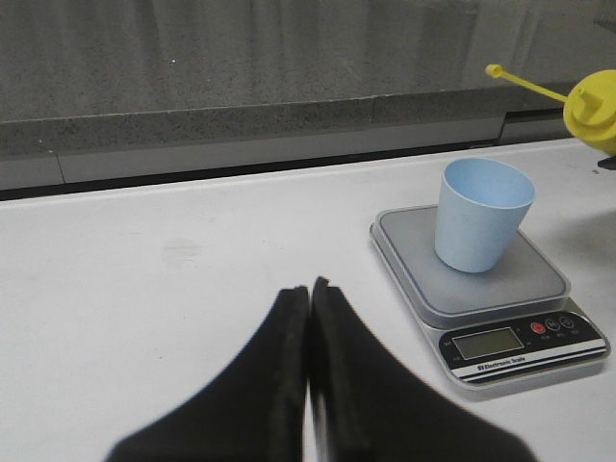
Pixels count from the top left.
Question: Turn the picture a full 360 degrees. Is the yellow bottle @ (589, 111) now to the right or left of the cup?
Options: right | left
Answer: right

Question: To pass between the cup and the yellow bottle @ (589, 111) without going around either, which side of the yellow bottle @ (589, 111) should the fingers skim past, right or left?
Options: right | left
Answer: left

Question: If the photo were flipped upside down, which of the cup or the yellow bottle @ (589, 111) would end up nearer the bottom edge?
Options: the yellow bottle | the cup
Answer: the yellow bottle

